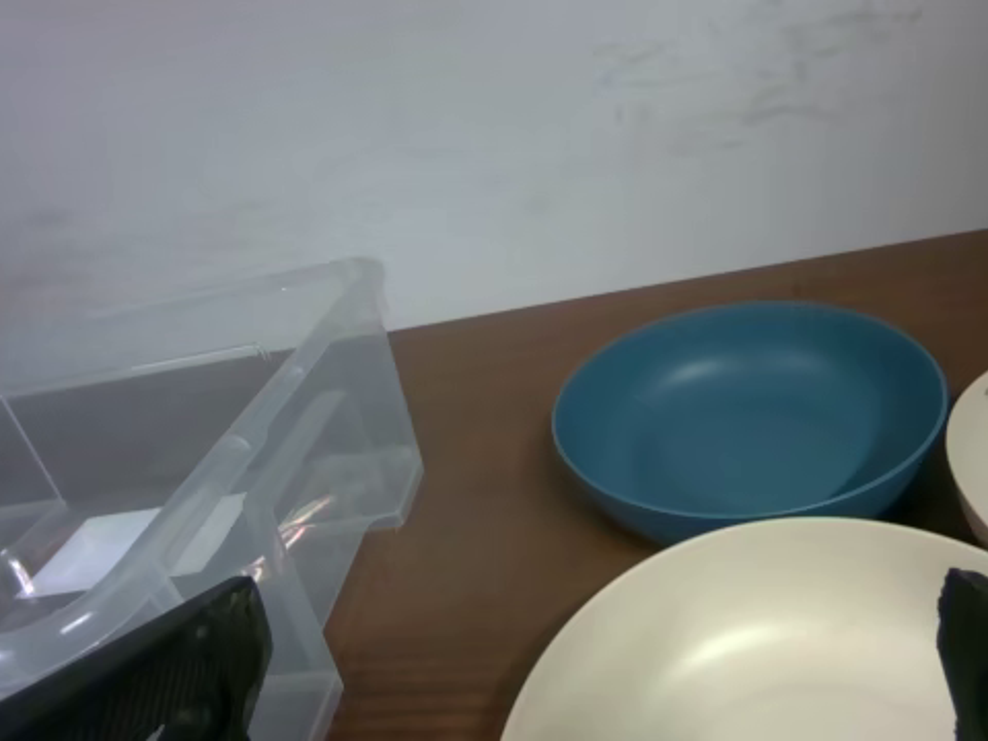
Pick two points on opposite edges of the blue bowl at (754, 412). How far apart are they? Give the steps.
True size ≈ 19.9 cm
Opposite edges: (556, 442), (946, 391)
Size in the image = sqrt((946 - 556)^2 + (442 - 391)^2) = 393 px
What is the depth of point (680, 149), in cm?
56.5
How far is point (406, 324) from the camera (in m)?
0.656
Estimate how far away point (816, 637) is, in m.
0.266
